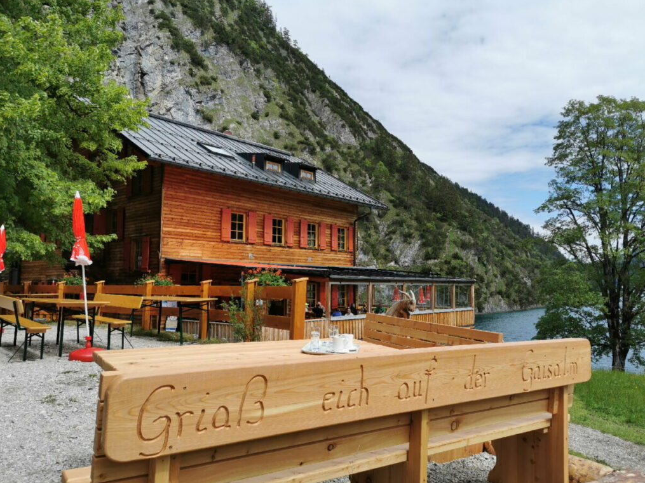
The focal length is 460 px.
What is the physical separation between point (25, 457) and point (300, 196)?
1866cm

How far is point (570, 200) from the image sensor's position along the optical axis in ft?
71.1

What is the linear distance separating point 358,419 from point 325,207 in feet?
70.8

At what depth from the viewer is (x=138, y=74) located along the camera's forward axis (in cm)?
5575

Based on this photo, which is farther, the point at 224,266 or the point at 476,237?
the point at 476,237

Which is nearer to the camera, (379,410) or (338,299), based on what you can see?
(379,410)

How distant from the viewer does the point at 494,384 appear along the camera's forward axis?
236 centimetres

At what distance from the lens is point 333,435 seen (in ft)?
6.47

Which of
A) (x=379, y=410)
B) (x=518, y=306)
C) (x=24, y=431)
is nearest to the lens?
(x=379, y=410)

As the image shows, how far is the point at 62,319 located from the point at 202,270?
30.7 ft

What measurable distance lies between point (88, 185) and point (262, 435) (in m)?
14.7

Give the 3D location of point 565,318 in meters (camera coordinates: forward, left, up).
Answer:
(20.79, -10.86, -3.47)

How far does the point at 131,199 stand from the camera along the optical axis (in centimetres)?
1891

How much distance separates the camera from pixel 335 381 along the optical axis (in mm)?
1847

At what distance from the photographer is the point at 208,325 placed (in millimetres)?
12204

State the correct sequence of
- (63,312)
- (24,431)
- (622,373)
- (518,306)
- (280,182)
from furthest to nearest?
(518,306)
(280,182)
(622,373)
(63,312)
(24,431)

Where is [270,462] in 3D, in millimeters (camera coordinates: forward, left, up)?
(1811, 203, -862)

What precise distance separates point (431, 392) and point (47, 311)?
16.3 meters

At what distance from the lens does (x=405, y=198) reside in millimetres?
72183

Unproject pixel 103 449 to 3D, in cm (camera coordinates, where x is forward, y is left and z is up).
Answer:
(141, 66, -63)

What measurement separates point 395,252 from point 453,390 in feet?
202

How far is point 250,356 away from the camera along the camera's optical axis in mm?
2918

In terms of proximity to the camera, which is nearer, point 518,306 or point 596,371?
point 596,371
